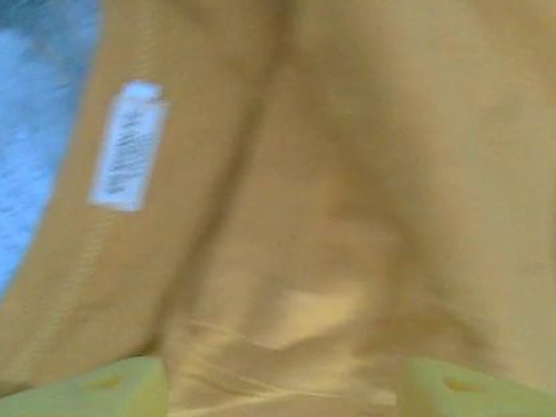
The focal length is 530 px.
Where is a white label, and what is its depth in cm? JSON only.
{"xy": [126, 146], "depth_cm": 18.6}
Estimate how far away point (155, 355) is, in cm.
18.9
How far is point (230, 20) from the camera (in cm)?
19.6
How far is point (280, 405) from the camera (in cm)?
19.9
